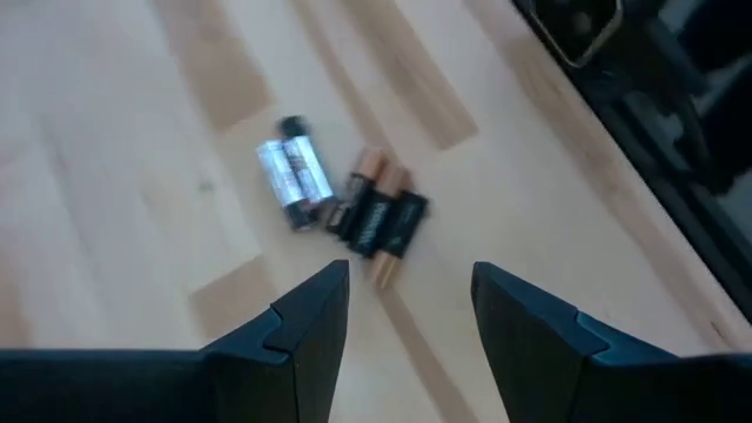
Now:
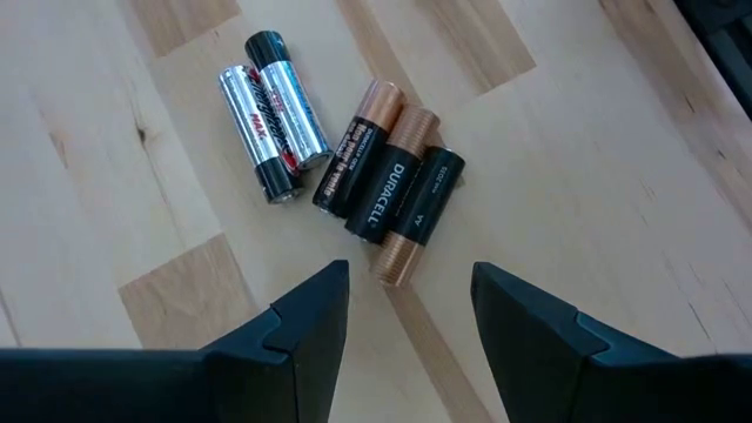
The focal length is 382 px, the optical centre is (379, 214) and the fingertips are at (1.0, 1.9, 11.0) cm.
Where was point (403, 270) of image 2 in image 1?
[387, 277]
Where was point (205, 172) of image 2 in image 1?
[248, 212]
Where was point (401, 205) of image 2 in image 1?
[384, 231]
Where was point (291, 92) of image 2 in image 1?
[308, 156]
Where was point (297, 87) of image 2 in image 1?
[313, 153]
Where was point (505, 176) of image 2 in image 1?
[459, 210]
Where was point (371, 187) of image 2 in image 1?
[364, 219]
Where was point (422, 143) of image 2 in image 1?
[398, 188]
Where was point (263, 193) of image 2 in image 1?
[289, 225]
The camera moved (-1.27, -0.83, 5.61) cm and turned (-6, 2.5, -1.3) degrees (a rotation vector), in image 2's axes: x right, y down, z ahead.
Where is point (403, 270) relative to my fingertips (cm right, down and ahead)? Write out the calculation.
In image 1: (387, 277)
Lens distortion: small
Corrected for the turn = (387, 277) rotated by (6, -2.5, 1.3) degrees = (369, 236)
Disparity in x = 369 - 403 = -34 px
Pixels from centre = 369 - 379 = -10 px
Depth = (focal length * move right - pixels from centre * move ahead) / disparity = (382 * (-1.27) - (-10) * 5.61) / (-34) = (-485.14 - (-56.1)) / (-34) = -429.04 / (-34) = 12.6 cm
Right of the camera = (x - centre x) * depth / focal length = (403 - 379) * 12.6 / 382 = 0.8 cm
Down from the camera = (y - centre y) * depth / focal length = (270 - 214) * 12.6 / 382 = 1.8 cm
From the fingertips = (right, down, depth) - fingertips = (0.8, 1.8, 12.6) - (1.0, 1.9, 11.0) = (-0.2, -0.1, 1.6) cm
Between the fingers? no
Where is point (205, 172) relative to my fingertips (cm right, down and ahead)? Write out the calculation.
In image 1: (248, 212)
Lens distortion: small
Corrected for the turn = (248, 212) rotated by (6, -2.5, 1.3) degrees = (229, 168)
Disparity in x = 229 - 205 = 24 px
Pixels from centre = 229 - 379 = -150 px
Depth = (focal length * move right - pixels from centre * move ahead) / disparity = (382 * (-1.27) - (-150) * 5.61) / 24 = (-485.14 - (-841.5)) / 24 = 356.36 / 24 = 14.8 cm
Right of the camera = (x - centre x) * depth / focal length = (205 - 379) * 14.8 / 382 = -6.7 cm
Down from the camera = (y - centre y) * depth / focal length = (172 - 214) * 14.8 / 382 = -1.6 cm
From the fingertips = (right, down, depth) - fingertips = (-6.7, -1.6, 14.8) - (1.0, 1.9, 11.0) = (-7.7, -3.5, 3.8) cm
Between the fingers? no
